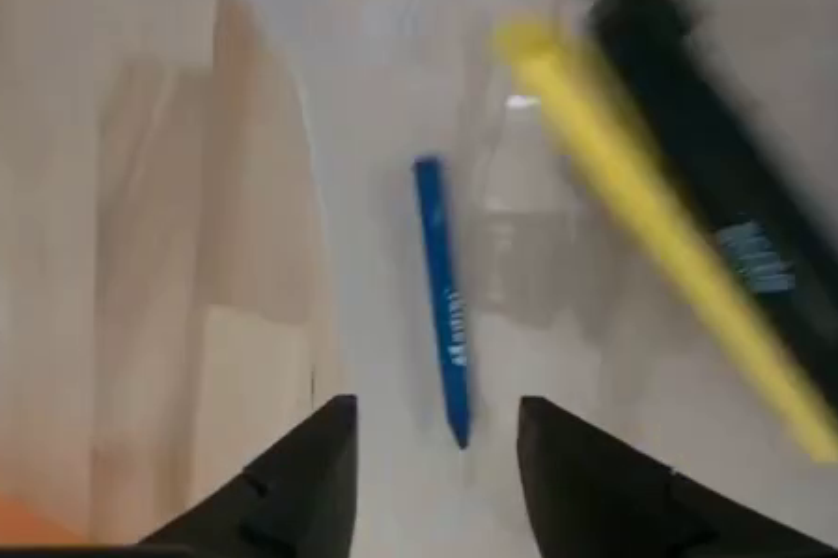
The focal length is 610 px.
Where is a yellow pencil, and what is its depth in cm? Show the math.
Pixel: (669, 234)
Edges: (523, 17), (814, 460)
Size in pixels = √((814 − 523)² + (460 − 17)²) = 530 px
Actual size ≈ 14.1 cm
Depth = focal length × actual size ÷ size in pixels = 610 × 14.1 ÷ 530 = 16.2 cm
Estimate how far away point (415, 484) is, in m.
0.202
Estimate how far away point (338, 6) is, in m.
0.178
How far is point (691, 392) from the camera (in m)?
0.167
